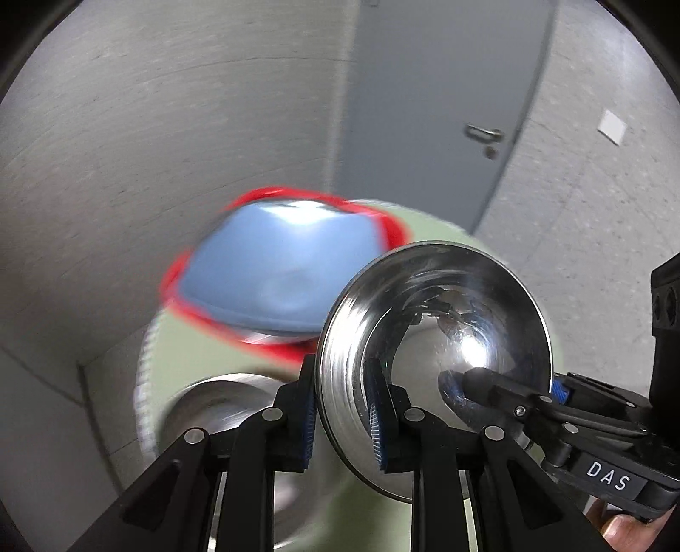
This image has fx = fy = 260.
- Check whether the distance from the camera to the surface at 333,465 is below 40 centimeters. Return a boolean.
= True
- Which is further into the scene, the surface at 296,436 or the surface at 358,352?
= surface at 358,352
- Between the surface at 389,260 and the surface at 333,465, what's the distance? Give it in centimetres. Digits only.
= 18.2
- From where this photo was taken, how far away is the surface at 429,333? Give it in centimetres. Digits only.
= 16.0
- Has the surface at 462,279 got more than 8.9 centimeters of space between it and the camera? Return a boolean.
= True
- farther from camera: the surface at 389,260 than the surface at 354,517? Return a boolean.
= False
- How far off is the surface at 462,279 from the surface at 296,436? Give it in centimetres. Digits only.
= 12.9
